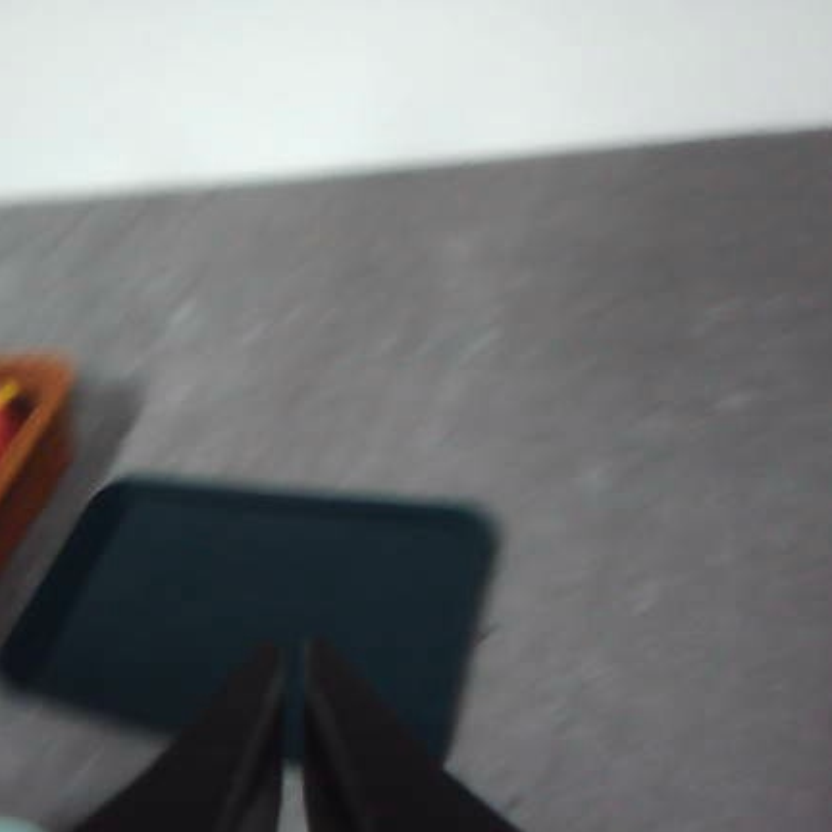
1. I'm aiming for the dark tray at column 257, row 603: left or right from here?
Left.
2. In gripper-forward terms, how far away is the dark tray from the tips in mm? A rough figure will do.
311 millimeters.
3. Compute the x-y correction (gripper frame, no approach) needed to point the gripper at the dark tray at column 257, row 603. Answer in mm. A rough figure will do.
Left 18 millimeters; down 174 millimeters.
